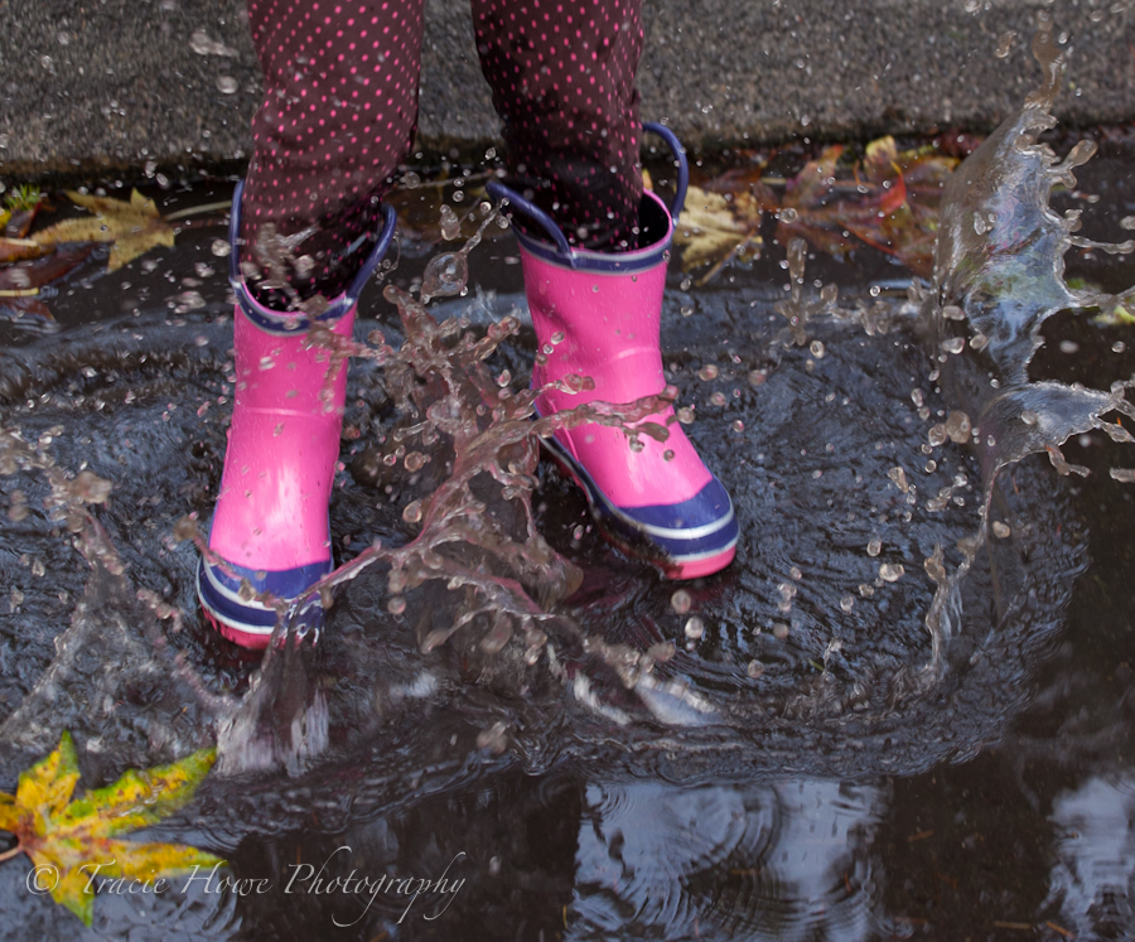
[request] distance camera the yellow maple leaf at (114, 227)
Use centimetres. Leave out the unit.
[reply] 102
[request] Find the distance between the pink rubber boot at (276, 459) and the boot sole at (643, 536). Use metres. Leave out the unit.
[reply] 0.20
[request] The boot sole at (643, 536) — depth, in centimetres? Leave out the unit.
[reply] 83
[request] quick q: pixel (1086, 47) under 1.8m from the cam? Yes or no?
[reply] Yes.
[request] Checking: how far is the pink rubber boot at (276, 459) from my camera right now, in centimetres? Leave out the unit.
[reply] 78
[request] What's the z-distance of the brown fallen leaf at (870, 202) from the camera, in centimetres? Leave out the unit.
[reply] 109
